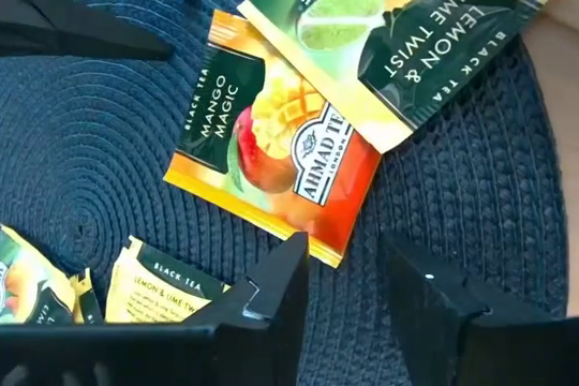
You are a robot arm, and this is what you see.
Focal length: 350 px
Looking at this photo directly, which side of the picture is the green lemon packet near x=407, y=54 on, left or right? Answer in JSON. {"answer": "right"}
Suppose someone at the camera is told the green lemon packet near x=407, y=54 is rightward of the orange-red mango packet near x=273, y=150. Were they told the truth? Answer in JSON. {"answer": "yes"}
